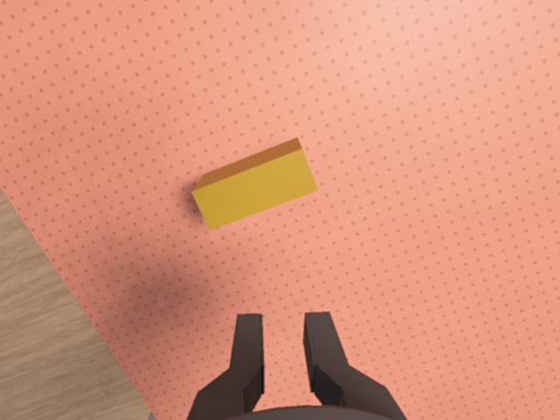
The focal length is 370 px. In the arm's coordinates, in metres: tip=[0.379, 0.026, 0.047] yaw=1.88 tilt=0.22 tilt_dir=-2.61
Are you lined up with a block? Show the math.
Block: at (254, 184)
Spot straight below the gripper: (276, 201)
Gap right in the picture ≈ -0.014 m
Gap up in the picture ≈ 0.025 m
Picture right, in the arm's axes = (cos(yaw), sin(yaw)) = (cos(1.88), sin(1.88)) = (-0.304, 0.953)
Picture up, in the arm's axes = (-sin(yaw), cos(yaw)) = (-0.953, -0.304)
Move = gap right · picture right + gap up · picture up = -0.014 · (-0.304, 0.953) + 0.025 · (-0.953, -0.304) = (-0.020, -0.021) m
Target = tip + move = (0.379, 0.026) + (-0.020, -0.021) = (0.359, 0.005) m
Length of the move = √((-0.020)² + (-0.021)²) = 0.029 m
Lined up (within 0.02 m)? 0.029 ≥ 0.02, so no
